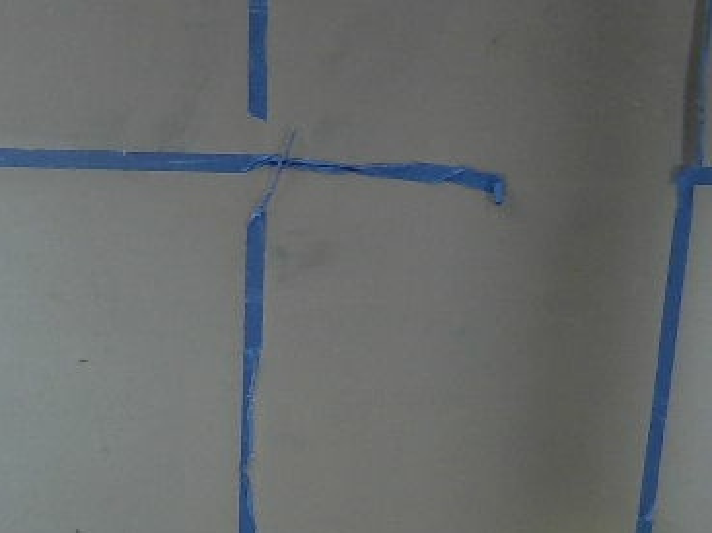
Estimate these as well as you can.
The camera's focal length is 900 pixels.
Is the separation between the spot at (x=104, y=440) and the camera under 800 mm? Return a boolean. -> true
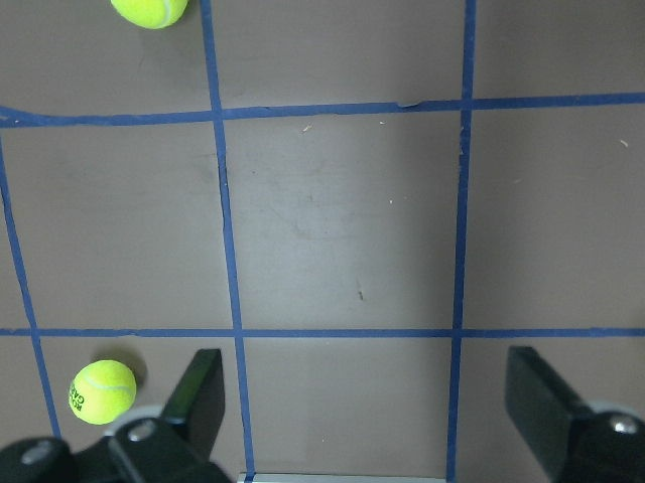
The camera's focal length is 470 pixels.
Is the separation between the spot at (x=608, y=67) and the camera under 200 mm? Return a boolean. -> false
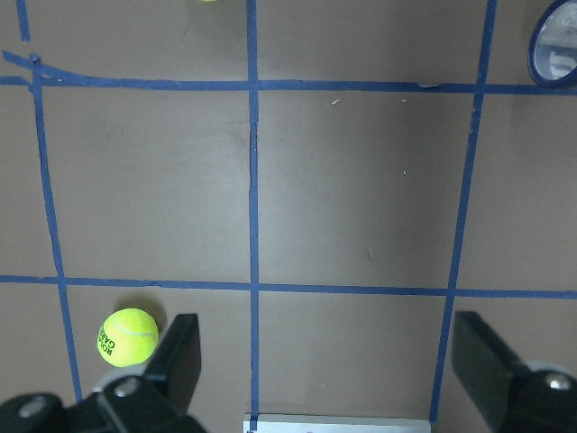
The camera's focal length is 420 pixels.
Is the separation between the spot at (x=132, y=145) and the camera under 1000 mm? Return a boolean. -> true
